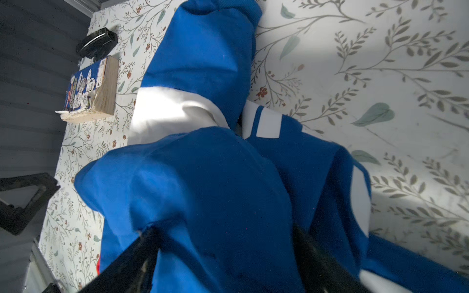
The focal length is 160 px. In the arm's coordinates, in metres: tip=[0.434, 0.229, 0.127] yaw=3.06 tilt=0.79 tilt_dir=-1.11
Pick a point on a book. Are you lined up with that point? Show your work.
Book: pixel (90, 99)
Going straight down, the gripper lands at: (273, 208)
Gap right in the picture ≈ -0.396 m
Gap up in the picture ≈ 0.193 m
Picture right, in the arm's axes = (cos(yaw), sin(yaw)) = (cos(3.06), sin(3.06)) = (-0.997, 0.082)
Picture up, in the arm's axes = (-sin(yaw), cos(yaw)) = (-0.082, -0.997)
Move = gap right × picture right + gap up × picture up = -0.396 × (-0.997, 0.082) + 0.193 × (-0.082, -0.997) = (0.379, -0.225) m
Goal = tip + move = (0.434, 0.229) + (0.379, -0.225) = (0.813, 0.004) m
Length of the move = √(0.379² + (-0.225)²) = 0.441 m
Lined up (within 0.02 m)? 0.441 ≥ 0.02, so no
